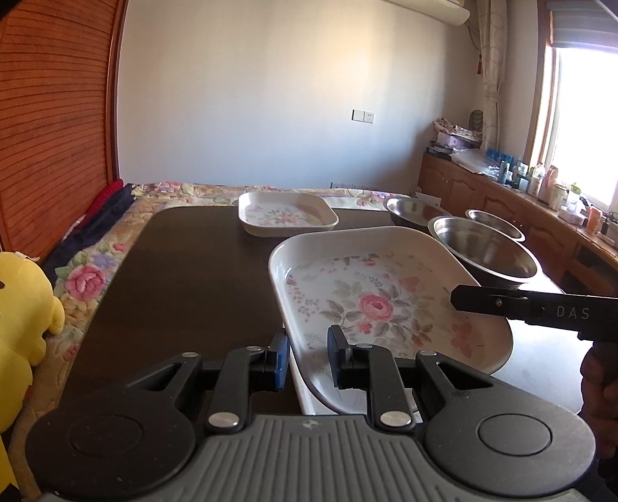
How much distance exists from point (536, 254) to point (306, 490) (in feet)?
5.347

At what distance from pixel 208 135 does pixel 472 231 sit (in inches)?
78.78

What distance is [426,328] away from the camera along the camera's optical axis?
7.03 inches

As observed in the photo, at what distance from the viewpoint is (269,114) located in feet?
6.377

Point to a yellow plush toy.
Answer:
[20,317]

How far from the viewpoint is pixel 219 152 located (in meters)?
2.010

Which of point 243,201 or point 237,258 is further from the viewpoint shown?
point 243,201

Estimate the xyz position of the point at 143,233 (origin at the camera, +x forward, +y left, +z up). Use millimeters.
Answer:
(383, 246, 29)

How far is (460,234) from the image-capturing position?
15.64 inches

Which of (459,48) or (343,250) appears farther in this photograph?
(459,48)

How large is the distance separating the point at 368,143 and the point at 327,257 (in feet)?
7.111

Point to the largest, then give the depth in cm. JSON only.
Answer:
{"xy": [485, 250], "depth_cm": 38.4}

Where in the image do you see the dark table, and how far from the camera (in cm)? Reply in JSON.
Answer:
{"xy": [184, 270], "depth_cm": 31.5}

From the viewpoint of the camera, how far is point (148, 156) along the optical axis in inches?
74.62

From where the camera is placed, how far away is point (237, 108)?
6.161 feet

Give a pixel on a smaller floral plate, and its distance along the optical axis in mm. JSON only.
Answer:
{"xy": [286, 217], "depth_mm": 464}

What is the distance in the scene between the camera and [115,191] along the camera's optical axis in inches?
39.88

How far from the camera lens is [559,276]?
39.64 inches

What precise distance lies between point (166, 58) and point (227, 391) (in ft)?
7.585

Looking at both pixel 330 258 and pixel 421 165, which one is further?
pixel 421 165

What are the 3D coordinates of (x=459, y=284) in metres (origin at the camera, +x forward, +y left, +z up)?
(0.178, -0.103, -0.022)

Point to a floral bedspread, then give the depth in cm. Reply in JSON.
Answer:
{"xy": [94, 270], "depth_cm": 61.0}
